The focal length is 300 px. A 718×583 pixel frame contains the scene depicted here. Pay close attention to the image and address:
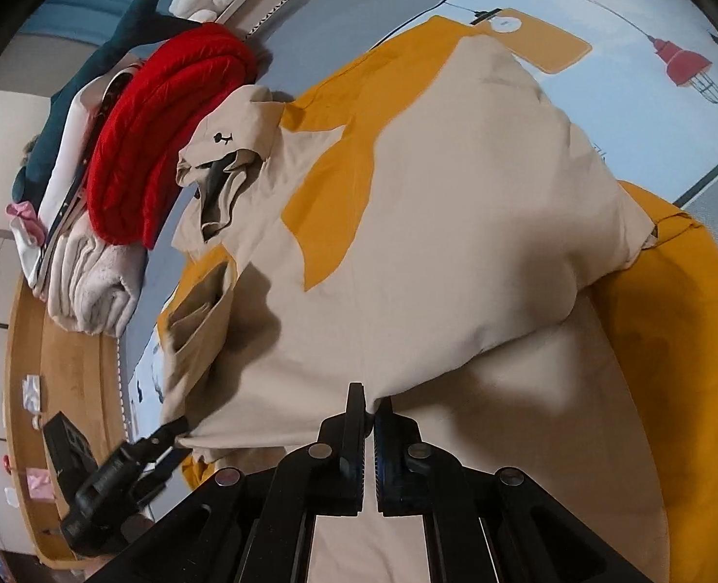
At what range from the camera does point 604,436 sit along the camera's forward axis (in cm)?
9.0

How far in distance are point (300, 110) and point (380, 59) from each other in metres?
0.10

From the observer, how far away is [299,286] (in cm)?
22.3

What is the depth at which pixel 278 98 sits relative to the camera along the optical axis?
36.6 cm

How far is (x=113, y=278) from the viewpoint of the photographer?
2.028 feet

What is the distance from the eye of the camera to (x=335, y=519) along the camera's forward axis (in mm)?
172

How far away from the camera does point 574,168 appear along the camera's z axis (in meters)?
0.10

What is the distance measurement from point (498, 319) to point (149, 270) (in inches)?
33.22

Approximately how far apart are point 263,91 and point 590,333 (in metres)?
0.41

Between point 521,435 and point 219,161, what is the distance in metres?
0.42

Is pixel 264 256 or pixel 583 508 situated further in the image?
pixel 264 256

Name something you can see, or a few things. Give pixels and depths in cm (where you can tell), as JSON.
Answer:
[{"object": "red padded garment", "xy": [166, 128], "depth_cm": 44.2}, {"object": "folded cream garment", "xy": [92, 285]}, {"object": "printed sheet", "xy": [657, 105]}]

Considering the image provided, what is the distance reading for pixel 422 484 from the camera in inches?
2.51

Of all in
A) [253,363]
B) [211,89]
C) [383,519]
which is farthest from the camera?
[211,89]

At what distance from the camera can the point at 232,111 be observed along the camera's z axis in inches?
10.90

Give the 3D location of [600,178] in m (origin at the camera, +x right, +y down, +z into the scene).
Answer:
(0.104, -0.052, 0.092)

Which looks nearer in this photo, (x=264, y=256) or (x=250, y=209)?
(x=264, y=256)

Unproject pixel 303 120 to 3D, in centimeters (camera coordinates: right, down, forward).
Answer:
(-5.7, -17.5, 26.6)
